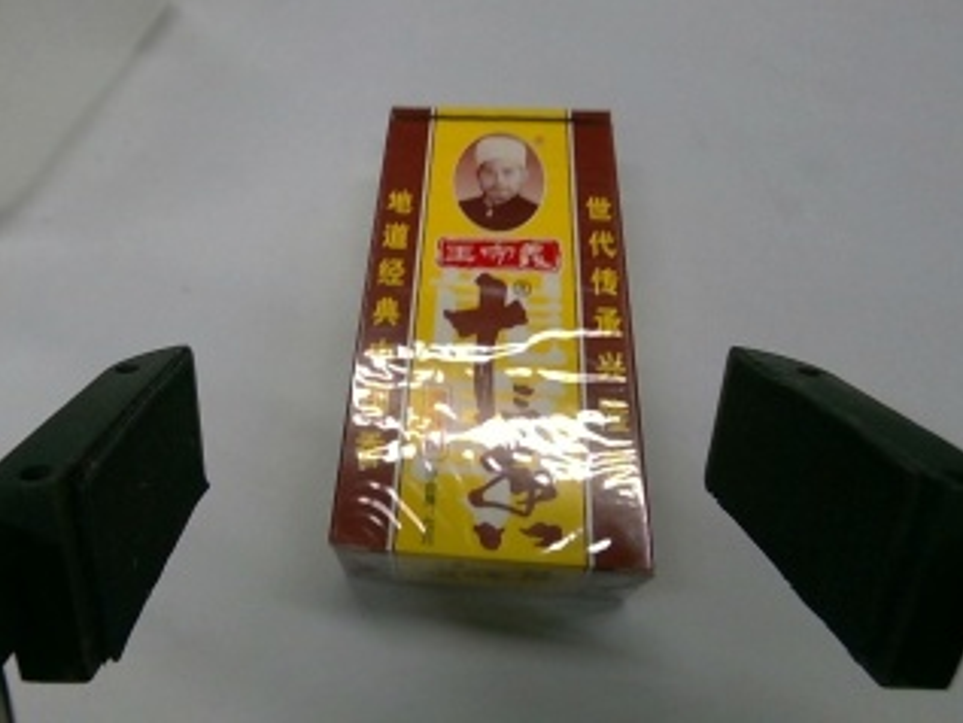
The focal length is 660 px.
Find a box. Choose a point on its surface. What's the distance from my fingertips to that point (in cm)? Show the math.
Where the fingertips would meet: at (448, 408), depth ≈ 11.2 cm
Box: at (490, 484), depth ≈ 12.5 cm
Ahead = object depth - fingertip depth = 12.5 - 11.2 = 1.3 cm
Right of the fingertips ≈ 0.9 cm
Down from the fingertips ≈ 1.5 cm
Distance = √(ahead² + right² + down²) = √(1.3² + 0.9² + 1.5²) = 2.2 cm
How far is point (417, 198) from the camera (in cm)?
16.0
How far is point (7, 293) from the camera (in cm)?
18.5
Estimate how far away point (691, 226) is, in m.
0.19
